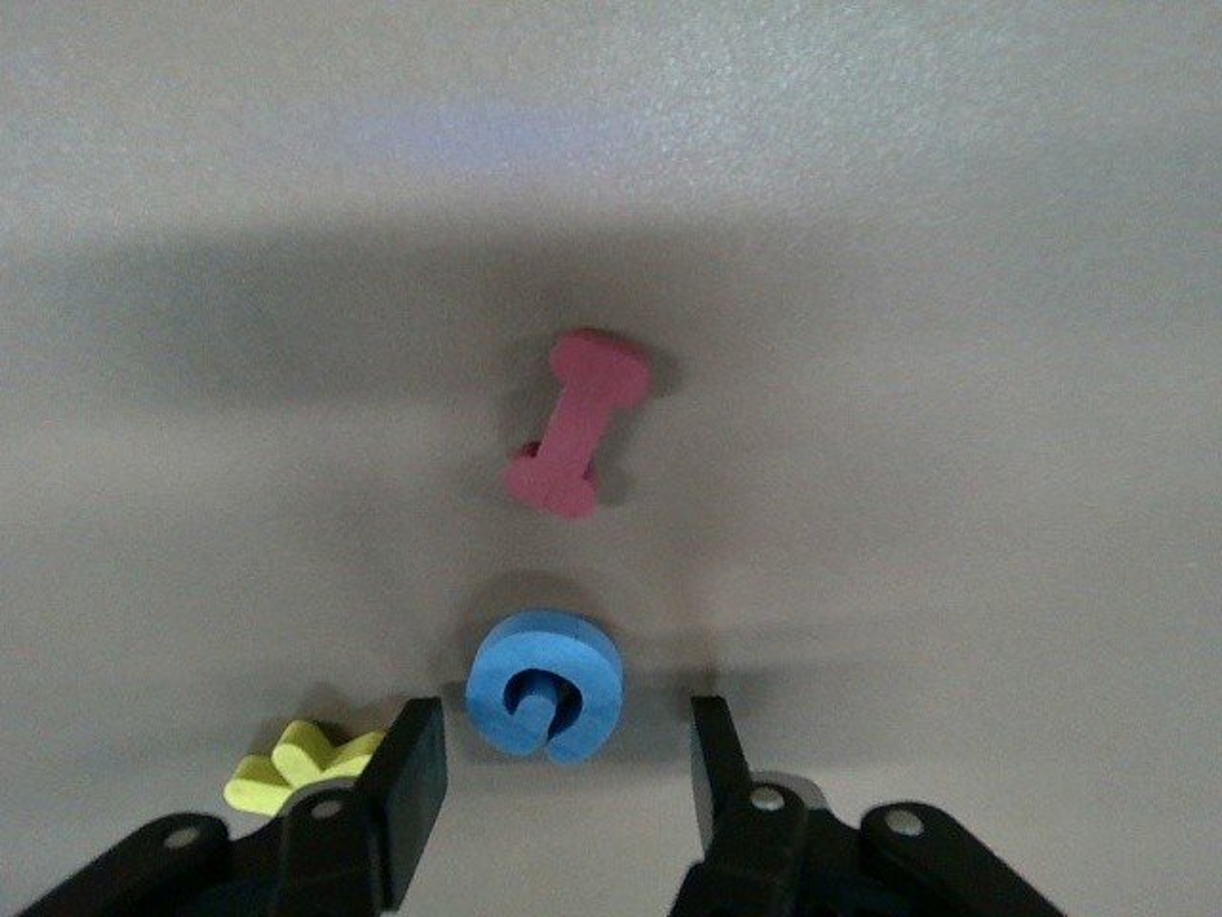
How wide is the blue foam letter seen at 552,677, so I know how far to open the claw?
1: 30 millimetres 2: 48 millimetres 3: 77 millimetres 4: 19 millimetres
1
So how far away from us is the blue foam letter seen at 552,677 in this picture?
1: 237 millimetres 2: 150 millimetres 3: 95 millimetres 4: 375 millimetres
2
